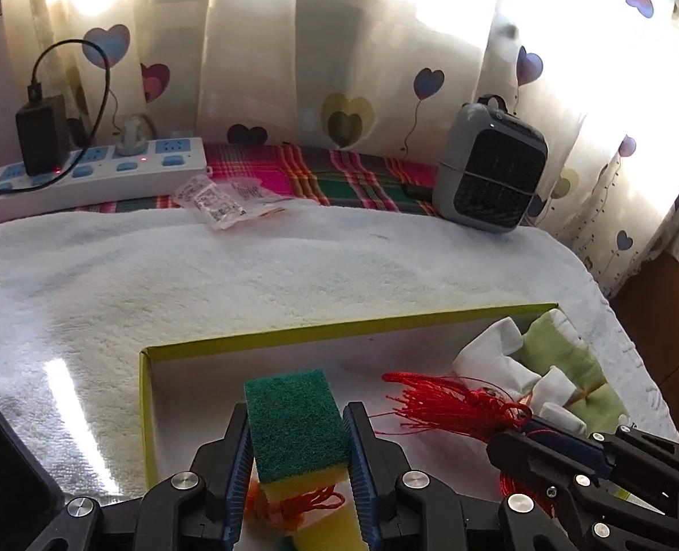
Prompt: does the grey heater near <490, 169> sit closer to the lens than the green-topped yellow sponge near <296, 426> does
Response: No

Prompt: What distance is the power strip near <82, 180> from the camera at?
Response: 226 millimeters

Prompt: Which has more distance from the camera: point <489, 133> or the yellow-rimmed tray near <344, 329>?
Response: Point <489, 133>

